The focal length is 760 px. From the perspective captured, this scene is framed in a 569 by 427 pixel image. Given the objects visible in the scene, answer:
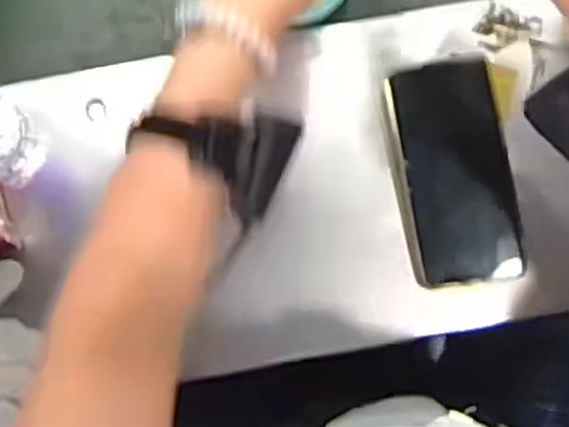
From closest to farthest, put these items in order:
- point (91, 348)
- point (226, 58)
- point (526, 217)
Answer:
point (91, 348)
point (226, 58)
point (526, 217)

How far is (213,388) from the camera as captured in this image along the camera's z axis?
588 mm

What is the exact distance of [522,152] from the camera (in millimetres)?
537

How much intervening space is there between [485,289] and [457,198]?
67 mm

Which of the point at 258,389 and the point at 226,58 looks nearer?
the point at 226,58

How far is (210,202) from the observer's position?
0.41m

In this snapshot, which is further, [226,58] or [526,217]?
[526,217]

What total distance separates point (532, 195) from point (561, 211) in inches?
0.90

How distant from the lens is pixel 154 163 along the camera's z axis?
413 mm

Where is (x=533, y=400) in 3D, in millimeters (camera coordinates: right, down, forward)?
(203, 152, 636)

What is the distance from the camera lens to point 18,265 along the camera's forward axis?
54.9cm

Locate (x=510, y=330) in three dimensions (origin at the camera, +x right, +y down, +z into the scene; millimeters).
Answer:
(189, 98, 648)

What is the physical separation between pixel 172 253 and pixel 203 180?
43mm

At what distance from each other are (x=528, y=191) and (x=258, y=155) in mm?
205

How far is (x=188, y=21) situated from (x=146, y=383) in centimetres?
19.5

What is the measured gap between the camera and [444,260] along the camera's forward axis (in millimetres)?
541

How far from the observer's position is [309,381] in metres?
0.63

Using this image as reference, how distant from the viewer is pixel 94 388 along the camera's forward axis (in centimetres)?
36.6

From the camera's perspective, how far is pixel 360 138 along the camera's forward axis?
581 mm

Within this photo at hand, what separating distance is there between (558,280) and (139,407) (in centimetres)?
32.1

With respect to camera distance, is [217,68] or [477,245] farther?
[477,245]

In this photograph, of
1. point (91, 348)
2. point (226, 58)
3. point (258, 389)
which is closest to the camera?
point (91, 348)

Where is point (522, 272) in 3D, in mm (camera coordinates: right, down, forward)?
(168, 42, 545)
